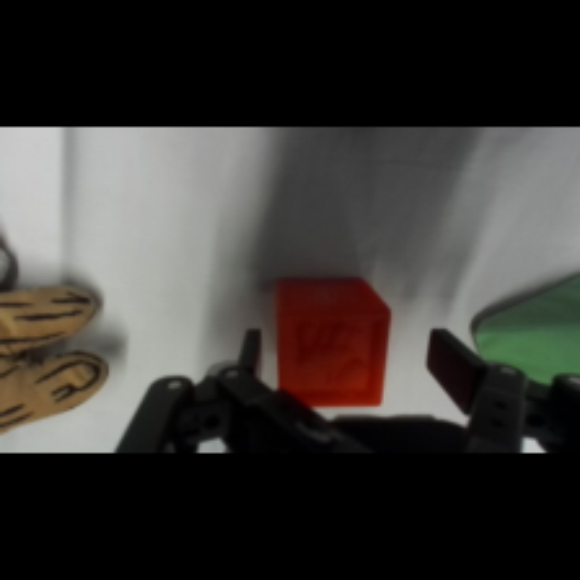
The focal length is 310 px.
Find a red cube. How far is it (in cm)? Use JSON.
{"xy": [332, 335], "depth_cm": 15.8}
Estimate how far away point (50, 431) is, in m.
0.237
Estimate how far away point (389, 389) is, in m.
0.230
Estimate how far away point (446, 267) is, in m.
0.201
